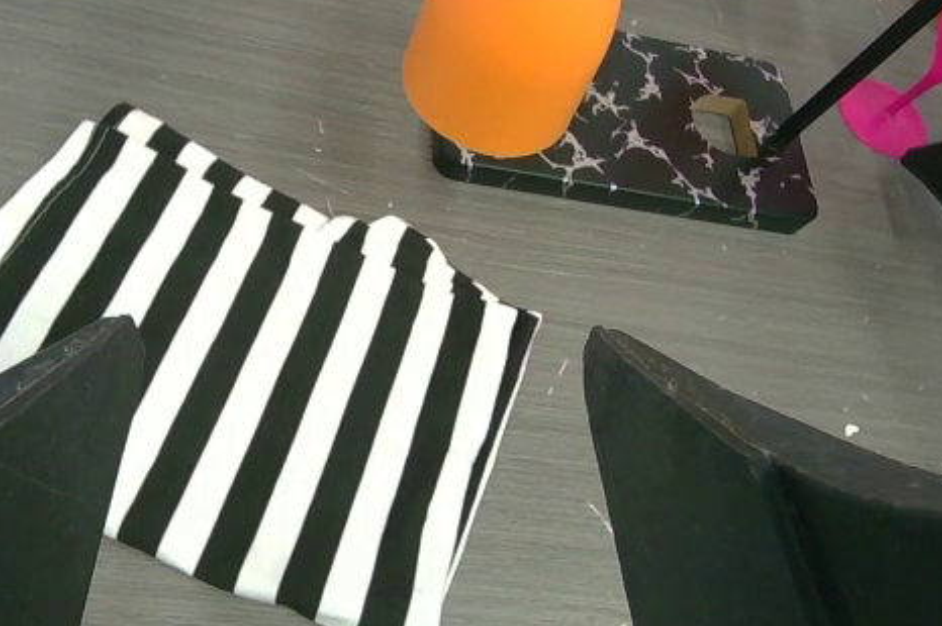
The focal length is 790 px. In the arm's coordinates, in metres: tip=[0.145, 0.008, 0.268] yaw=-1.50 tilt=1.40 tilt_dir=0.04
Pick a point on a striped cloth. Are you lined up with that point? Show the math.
Striped cloth: pixel (334, 376)
Spot straight below the gripper: (260, 547)
Gap right in the picture: about 0.032 m
Gap up in the picture: about 0.086 m
Picture right, in the arm's axes = (cos(yaw), sin(yaw)) = (cos(-1.50), sin(-1.50)) = (0.071, -0.997)
Picture up, in the arm's axes = (-sin(yaw), cos(yaw)) = (0.997, 0.071)
Move = gap right * picture right + gap up * picture up = 0.032 * (0.071, -0.997) + 0.086 * (0.997, 0.071) = (0.088, -0.026) m
Target = tip + move = (0.145, 0.008) + (0.088, -0.026) = (0.233, -0.018) m
Distance to move = sqrt(0.088^2 + (-0.026)^2) = 0.092 m
Lined up (within 0.02 m)? 0.092 >= 0.02, so no
